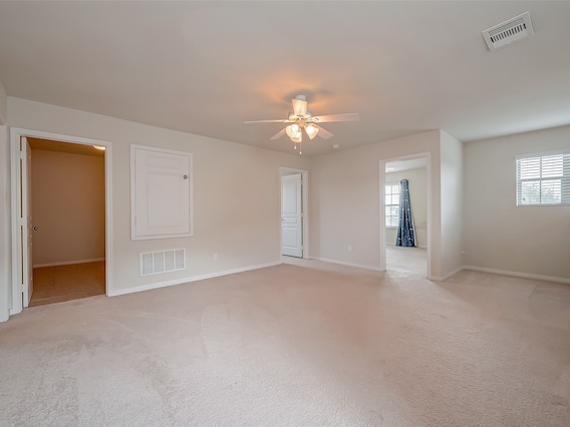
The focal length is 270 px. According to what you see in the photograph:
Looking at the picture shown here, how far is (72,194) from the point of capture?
6202 mm

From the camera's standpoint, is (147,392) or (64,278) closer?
(147,392)

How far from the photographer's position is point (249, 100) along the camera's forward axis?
3.13 meters

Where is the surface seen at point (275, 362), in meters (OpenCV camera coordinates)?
(-0.07, 1.12, 2.04)

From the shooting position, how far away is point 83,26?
1.93 meters

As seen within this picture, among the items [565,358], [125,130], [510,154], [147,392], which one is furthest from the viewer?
[510,154]

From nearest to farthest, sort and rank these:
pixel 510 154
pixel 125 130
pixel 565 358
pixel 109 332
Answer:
1. pixel 565 358
2. pixel 109 332
3. pixel 125 130
4. pixel 510 154

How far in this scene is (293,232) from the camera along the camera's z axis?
22.1 feet

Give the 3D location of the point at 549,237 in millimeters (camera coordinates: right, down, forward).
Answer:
(4329, 384, 4339)

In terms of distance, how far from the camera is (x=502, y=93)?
2.97m

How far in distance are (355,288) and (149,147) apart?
12.3ft

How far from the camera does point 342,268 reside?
5370 mm

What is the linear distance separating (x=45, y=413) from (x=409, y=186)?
8.81 metres

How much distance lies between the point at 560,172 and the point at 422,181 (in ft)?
12.3

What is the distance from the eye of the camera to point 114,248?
12.4 feet

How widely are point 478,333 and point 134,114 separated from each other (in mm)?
4687

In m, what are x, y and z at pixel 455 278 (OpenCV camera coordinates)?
(2.90, 1.10, 4.54)

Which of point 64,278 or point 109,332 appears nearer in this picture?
point 109,332

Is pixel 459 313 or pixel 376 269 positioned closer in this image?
pixel 459 313

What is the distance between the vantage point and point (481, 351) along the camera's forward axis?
2.17 m

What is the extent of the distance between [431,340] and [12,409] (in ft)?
9.76

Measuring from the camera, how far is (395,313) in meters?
2.99

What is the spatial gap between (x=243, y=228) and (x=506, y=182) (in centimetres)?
486
